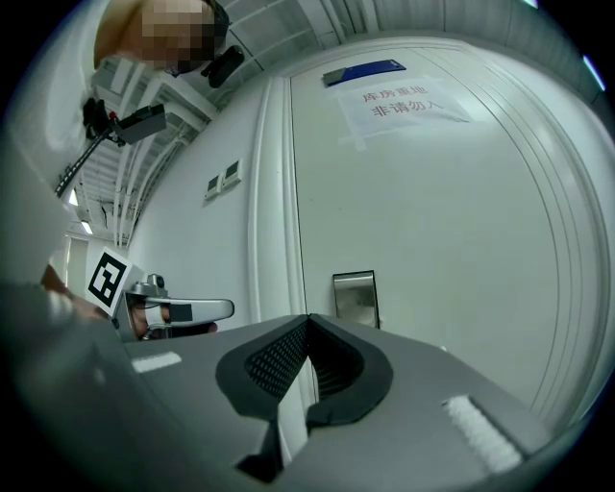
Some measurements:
i need the depth for the plate seen at x=356, y=297
No need to be exact.
=> 215 mm.
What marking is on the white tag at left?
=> A black-and-white square fiducial code
Kindly provide the distance between the spot at pixel x=192, y=159 and the plate seen at x=356, y=297. No need to be exact.
=> 1044 mm.
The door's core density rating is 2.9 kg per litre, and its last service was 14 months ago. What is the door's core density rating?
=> The door's core density rating is 2.9 kg per litre.
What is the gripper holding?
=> The gripper doesn't appear to be holding anything.
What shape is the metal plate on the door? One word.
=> Rectangular
